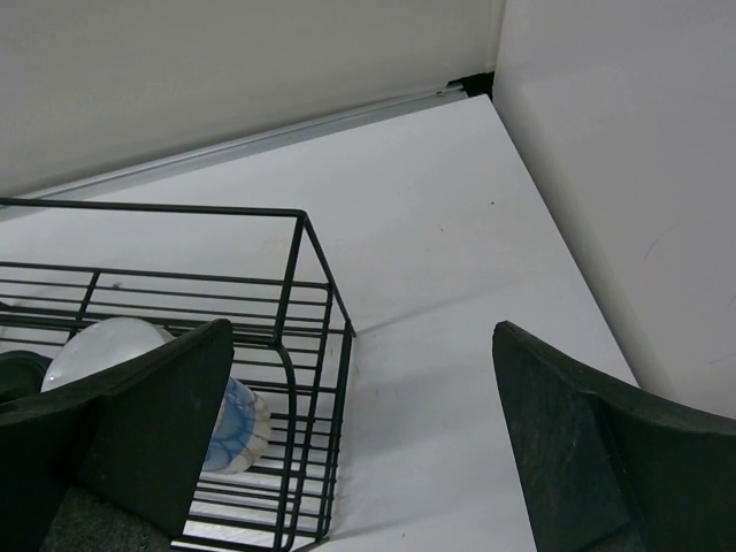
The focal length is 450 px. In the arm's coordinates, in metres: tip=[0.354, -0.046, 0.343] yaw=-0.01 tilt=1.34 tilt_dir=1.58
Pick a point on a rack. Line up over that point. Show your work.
Rack: at (265, 518)
Going straight down, the gripper lands at: (406, 444)
Error right in the picture ≈ -0.133 m
Error up in the picture ≈ -0.065 m
Picture right, in the arm's axes = (cos(yaw), sin(yaw)) = (cos(-0.01), sin(-0.01)) = (1.000, -0.010)
Picture up, in the arm's axes = (-sin(yaw), cos(yaw)) = (0.010, 1.000)
Move = error right · picture right + error up · picture up = -0.133 · (1.000, -0.010) + (-0.065) · (0.010, 1.000) = (-0.134, -0.064) m
New position = tip + move = (0.354, -0.046) + (-0.134, -0.064) = (0.220, -0.110) m
Distance to move = √((-0.134)² + (-0.064)²) = 0.148 m
Lined up already (within 0.02 m)? 0.148 ≥ 0.02, so no
